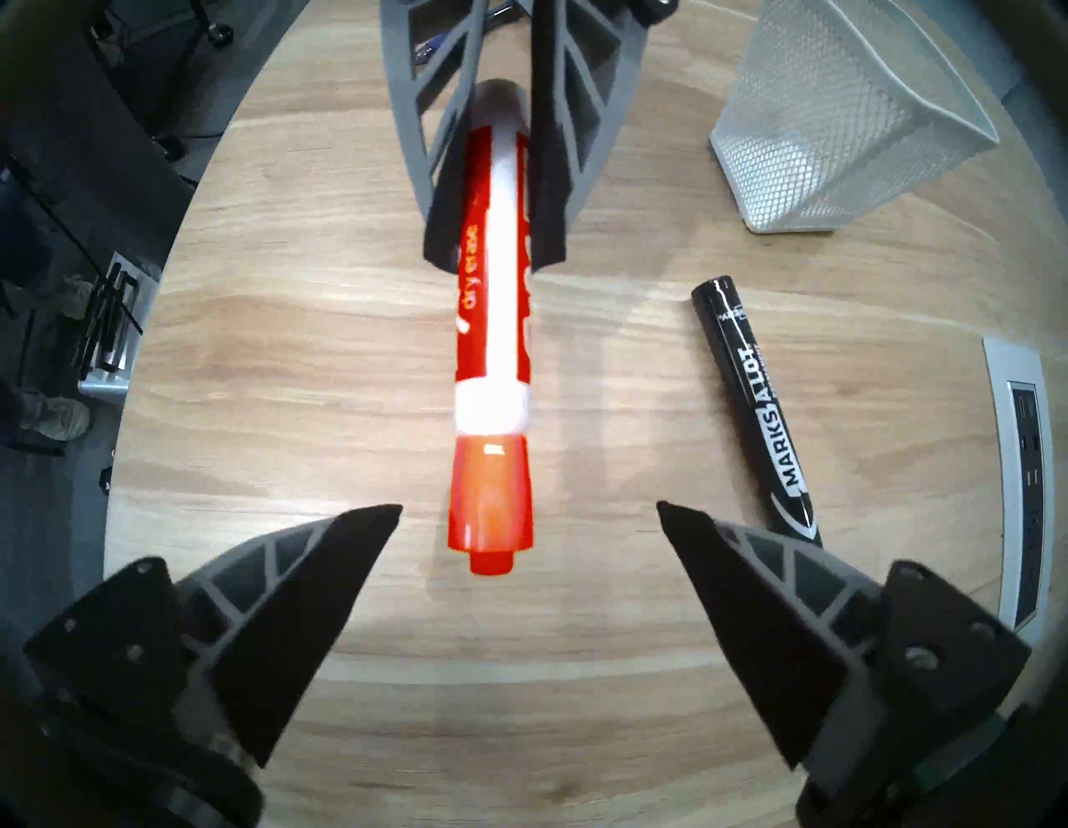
Q1. If pixel size alone were used to judge real size, would that method underestimate or overestimate the black marker at 717,303 relative to the cylindrical marker at 491,513?
A1. underestimate

Q2. Viewing this image upside down (turned, not mirrored), which side of the black marker at 717,303 is the cylindrical marker at 491,513 on, right or left?
A2. right

Q3. On a centred gripper, which side is a bumper pad against the black marker at 717,303 least needed, right or left?
A3. left

